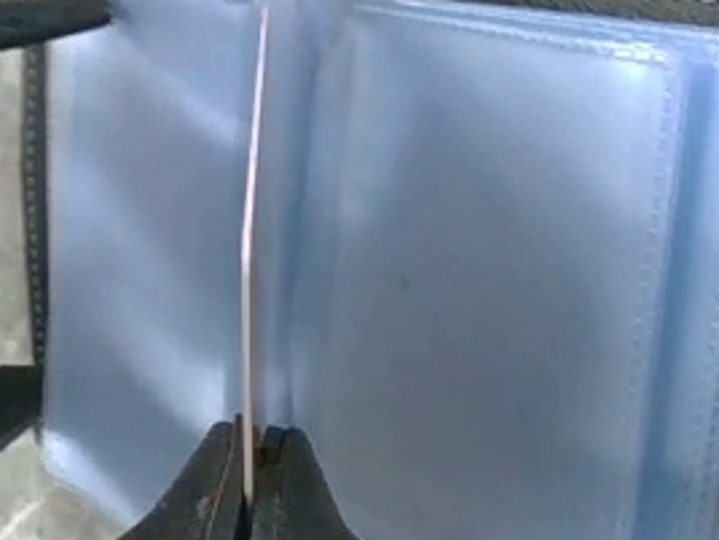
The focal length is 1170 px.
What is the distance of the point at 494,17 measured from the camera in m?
0.15

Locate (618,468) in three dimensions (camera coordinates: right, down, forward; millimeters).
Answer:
(33, 26, 151)

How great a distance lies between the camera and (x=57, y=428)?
8.99 inches

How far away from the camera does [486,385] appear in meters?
0.16

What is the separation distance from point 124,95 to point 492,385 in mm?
82

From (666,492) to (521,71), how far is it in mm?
56

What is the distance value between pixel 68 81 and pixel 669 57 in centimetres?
11.2

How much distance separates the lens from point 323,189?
0.18 metres

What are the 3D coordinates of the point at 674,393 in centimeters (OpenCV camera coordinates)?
(3.9, 1.5, 14.5)

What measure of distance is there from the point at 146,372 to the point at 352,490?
0.05 metres

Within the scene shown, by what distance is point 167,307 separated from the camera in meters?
0.20

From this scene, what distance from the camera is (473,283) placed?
0.532 ft

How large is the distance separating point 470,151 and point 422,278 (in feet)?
0.07

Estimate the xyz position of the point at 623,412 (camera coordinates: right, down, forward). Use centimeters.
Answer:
(3.4, 1.8, 15.0)

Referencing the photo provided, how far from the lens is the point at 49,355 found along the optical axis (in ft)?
0.74

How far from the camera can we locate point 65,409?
225 mm

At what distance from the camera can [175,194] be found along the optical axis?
7.70 inches

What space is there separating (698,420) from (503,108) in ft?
0.15
